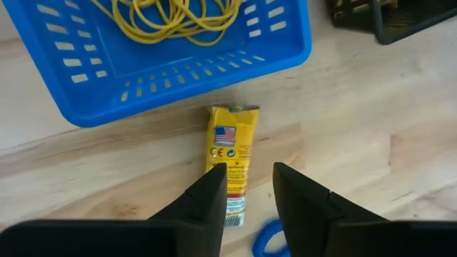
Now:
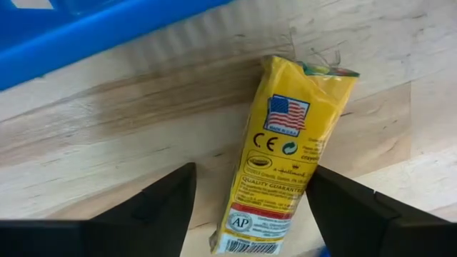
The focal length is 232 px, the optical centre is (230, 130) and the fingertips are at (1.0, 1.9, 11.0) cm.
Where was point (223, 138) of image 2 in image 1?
[190, 152]
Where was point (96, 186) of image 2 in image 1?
[103, 184]
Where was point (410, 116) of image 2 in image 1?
[302, 140]
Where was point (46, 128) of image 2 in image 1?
[76, 142]
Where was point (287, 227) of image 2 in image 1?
[243, 203]
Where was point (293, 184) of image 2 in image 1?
[239, 174]
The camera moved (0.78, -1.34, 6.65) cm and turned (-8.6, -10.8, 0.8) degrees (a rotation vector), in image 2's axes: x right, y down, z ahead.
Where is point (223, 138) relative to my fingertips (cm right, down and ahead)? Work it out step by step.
Same point in image 1: (190, 152)
Lens distortion: small
Without the rotation = (190, 152) rotated by (8.6, 10.8, -0.8) degrees = (234, 117)
Disparity in y = 117 - 138 = -21 px
Pixels from centre = 117 - 130 = -13 px
Depth = (focal length · move down - pixels from centre · move ahead) / disparity = (232 · (-1.34) - (-13) · 6.65) / (-21) = (-310.88 - (-86.45)) / (-21) = -224.43 / (-21) = 10.7 cm
Right of the camera = (x - centre x) · depth / focal length = (223 - 230) · 10.7 / 232 = -0.3 cm
Down from the camera = (y - centre y) · depth / focal length = (138 - 130) · 10.7 / 232 = 0.4 cm
Offset = (right, down, depth) - fingertips = (-0.3, 0.4, 10.7) - (1.0, 1.9, 11.0) = (-1.3, -1.5, -0.3) cm
Would closing now pinch that exact spot? maybe
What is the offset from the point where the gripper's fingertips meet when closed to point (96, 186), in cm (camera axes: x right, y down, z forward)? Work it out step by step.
Same point in image 1: (103, 184)
Lens distortion: small
Without the rotation = (103, 184) rotated by (8.6, 10.8, -0.8) degrees = (158, 147)
Disparity in x = 158 - 96 = 62 px
Pixels from centre = 158 - 230 = -72 px
Depth = (focal length · move right - pixels from centre · move ahead) / disparity = (232 · 0.78 - (-72) · 6.65) / 62 = (180.96 - (-478.8)) / 62 = 659.76 / 62 = 10.6 cm
Right of the camera = (x - centre x) · depth / focal length = (96 - 230) · 10.6 / 232 = -6.1 cm
Down from the camera = (y - centre y) · depth / focal length = (186 - 130) · 10.6 / 232 = 2.6 cm
Offset = (right, down, depth) - fingertips = (-6.1, 2.6, 10.6) - (1.0, 1.9, 11.0) = (-7.1, 0.7, -0.4) cm
Would closing now pinch that exact spot? no
